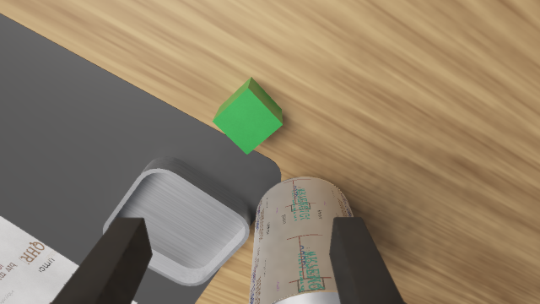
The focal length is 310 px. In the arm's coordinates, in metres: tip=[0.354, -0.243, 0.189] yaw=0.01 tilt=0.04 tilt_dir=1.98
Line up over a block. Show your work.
Block: pixel (249, 116)
Spot straight below the gripper: (254, 136)
Error right in the image ~ -0.003 m
Error up in the image ~ 0.013 m
Image right, in the arm's axes = (cos(yaw), sin(yaw)) = (cos(0.01), sin(0.01)) = (1.000, 0.010)
Image up, in the arm's axes = (-sin(yaw), cos(yaw)) = (-0.010, 1.000)
Move = error right * image right + error up * image up = -0.003 * (1.000, 0.010) + 0.013 * (-0.010, 1.000) = (-0.003, 0.013) m
Target = tip + move = (0.354, -0.243) + (-0.003, 0.013) = (0.351, -0.230) m
Length of the move = sqrt((-0.003)**2 + 0.013**2) = 0.013 m
Already lined up (within 0.02 m)? 0.013 < 0.02, so yes
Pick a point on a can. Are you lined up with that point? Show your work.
Can: pixel (296, 242)
Spot straight below the gripper: (254, 136)
Error right in the image ~ 0.025 m
Error up in the image ~ -0.044 m
Image right, in the arm's axes = (cos(yaw), sin(yaw)) = (cos(0.01), sin(0.01)) = (1.000, 0.010)
Image up, in the arm's axes = (-sin(yaw), cos(yaw)) = (-0.010, 1.000)
Move = error right * image right + error up * image up = 0.025 * (1.000, 0.010) + (-0.044) * (-0.010, 1.000) = (0.025, -0.044) m
Target = tip + move = (0.354, -0.243) + (0.025, -0.044) = (0.379, -0.287) m
Length of the move = sqrt(0.025**2 + (-0.044)**2) = 0.051 m
Lined up (within 0.02 m)? 0.051 >= 0.02, so no
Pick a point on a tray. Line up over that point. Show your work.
Tray: pixel (185, 219)
Spot straight below the gripper: (254, 136)
Error right in the image ~ -0.059 m
Error up in the image ~ -0.083 m
Image right, in the arm's axes = (cos(yaw), sin(yaw)) = (cos(0.01), sin(0.01)) = (1.000, 0.010)
Image up, in the arm's axes = (-sin(yaw), cos(yaw)) = (-0.010, 1.000)
Move = error right * image right + error up * image up = -0.059 * (1.000, 0.010) + (-0.083) * (-0.010, 1.000) = (-0.058, -0.084) m
Target = tip + move = (0.354, -0.243) + (-0.058, -0.084) = (0.296, -0.327) m
Length of the move = sqrt((-0.058)**2 + (-0.084)**2) = 0.102 m
Already lined up (within 0.02 m)? 0.102 >= 0.02, so no
